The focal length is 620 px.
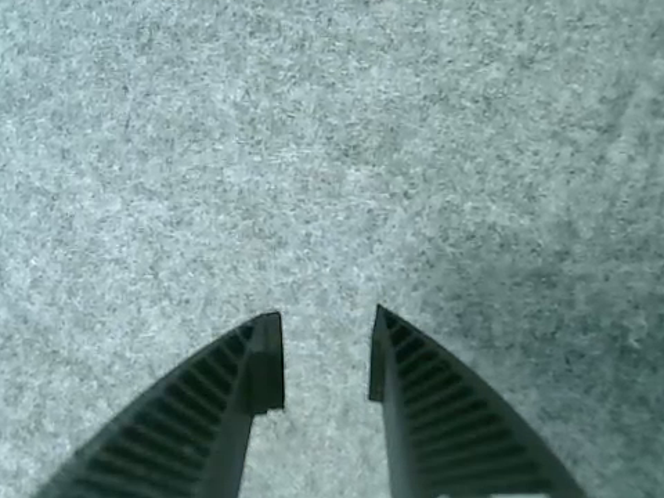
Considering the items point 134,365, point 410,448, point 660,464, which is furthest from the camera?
point 134,365

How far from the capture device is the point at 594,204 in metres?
0.169

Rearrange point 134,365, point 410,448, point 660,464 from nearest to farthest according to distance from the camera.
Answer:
point 410,448
point 660,464
point 134,365

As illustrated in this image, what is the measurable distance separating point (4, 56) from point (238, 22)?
0.090 m

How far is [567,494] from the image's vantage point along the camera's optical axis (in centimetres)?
8.1

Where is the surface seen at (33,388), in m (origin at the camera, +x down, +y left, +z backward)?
(0.046, 0.099, -0.207)

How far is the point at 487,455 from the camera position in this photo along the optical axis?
8.9 centimetres

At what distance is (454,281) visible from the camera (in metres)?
0.176

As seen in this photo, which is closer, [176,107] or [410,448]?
[410,448]

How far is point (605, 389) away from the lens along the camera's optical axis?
0.543 feet

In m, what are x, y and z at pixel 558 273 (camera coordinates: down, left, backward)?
(0.006, -0.061, -0.170)

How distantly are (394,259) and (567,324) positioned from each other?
0.161ft

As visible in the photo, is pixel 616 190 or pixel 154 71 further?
pixel 154 71

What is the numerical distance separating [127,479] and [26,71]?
0.180 m

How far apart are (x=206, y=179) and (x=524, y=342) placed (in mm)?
107

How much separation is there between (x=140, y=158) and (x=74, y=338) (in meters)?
0.063

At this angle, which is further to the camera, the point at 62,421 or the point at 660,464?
the point at 62,421

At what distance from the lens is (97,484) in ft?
0.273

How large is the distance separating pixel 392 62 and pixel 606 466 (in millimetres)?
124

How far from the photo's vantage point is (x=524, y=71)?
0.574ft

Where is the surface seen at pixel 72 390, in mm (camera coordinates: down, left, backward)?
(46, 84, -204)

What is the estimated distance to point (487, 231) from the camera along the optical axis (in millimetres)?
175

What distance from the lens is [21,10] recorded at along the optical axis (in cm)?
21.8
